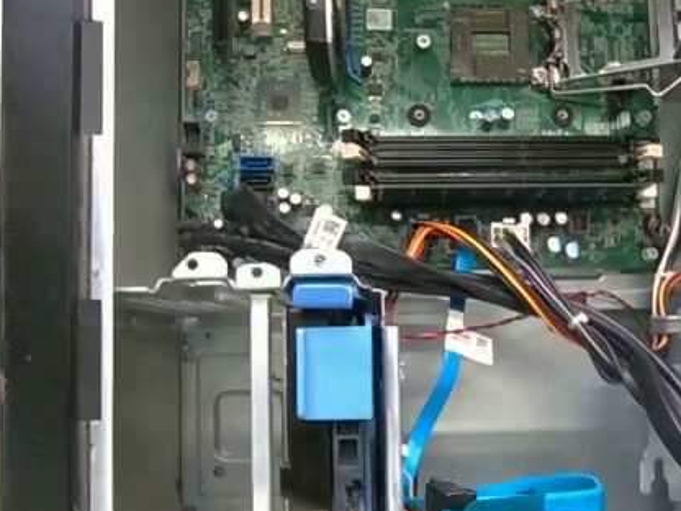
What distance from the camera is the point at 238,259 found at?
292mm

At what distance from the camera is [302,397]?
0.18m

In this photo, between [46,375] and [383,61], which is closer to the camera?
[46,375]

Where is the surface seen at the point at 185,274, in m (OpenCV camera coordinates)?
(-0.043, 0.006, 0.186)

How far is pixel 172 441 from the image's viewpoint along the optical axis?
0.31 metres

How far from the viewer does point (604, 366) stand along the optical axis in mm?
261

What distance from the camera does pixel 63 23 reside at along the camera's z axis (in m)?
0.18

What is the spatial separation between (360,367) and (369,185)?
0.14 meters

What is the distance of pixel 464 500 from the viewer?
0.494 ft

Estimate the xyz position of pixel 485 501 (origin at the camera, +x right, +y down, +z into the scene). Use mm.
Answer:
(35, 60, 152)

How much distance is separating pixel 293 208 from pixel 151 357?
0.325 feet

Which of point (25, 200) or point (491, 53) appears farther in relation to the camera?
point (491, 53)

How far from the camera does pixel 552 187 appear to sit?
11.75 inches

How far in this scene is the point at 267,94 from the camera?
1.118 feet

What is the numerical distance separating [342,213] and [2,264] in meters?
0.18

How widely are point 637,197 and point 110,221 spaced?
0.812ft

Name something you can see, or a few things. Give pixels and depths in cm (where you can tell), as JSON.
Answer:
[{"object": "blue cable", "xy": [529, 501]}, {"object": "drive cage", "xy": [226, 449], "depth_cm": 33.1}]

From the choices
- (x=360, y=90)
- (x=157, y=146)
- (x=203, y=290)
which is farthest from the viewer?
(x=360, y=90)
